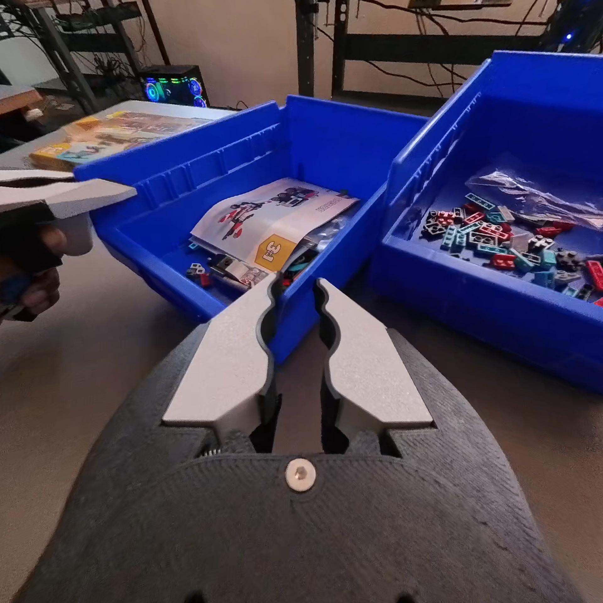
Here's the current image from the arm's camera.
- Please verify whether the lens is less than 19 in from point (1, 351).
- Yep
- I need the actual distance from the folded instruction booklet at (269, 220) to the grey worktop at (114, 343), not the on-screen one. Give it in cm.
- Roughly 19.4 cm.
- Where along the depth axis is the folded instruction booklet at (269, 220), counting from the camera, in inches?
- 10.5 in.
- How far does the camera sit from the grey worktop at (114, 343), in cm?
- Its depth is about 24.1 cm.
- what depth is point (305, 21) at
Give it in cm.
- I'd estimate 121.7 cm.
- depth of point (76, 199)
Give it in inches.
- Looks like 7.5 in.
